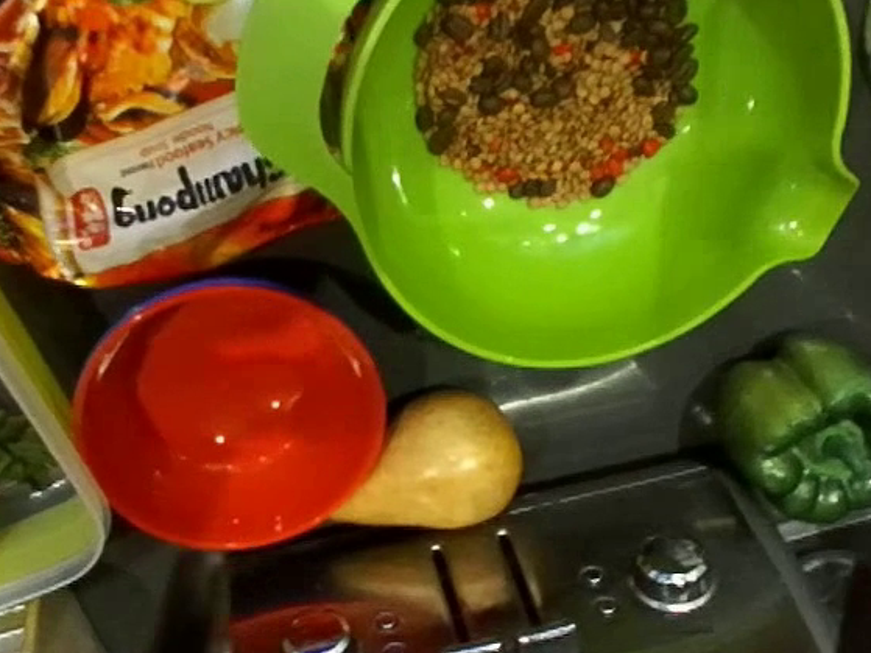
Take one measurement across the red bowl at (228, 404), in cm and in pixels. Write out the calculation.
True span: about 13.5 cm
Edges: (92, 471), (370, 357)
Span in the image = sqrt((370 - 92)^2 + (471 - 357)^2) = 300 px
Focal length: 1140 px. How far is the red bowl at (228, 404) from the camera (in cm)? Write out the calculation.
Distance from the camera = focal length * true span / span in the image = 1140 * 13.5 / 300 = 51.3 cm
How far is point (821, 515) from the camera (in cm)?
53.5
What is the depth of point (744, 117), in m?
0.474
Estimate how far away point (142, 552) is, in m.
0.601
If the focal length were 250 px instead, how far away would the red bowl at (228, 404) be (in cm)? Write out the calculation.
Distance from the camera = focal length * true span / span in the image = 250 * 13.5 / 300 = 11.2 cm
